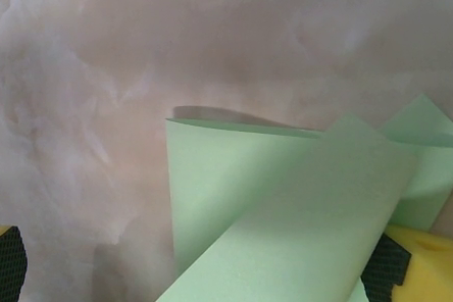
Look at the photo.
Expressed in the hand's own frame, the displacement to the raised paper near (294, 223) is 0.023 m to the right, 0.005 m up and 0.002 m forward.
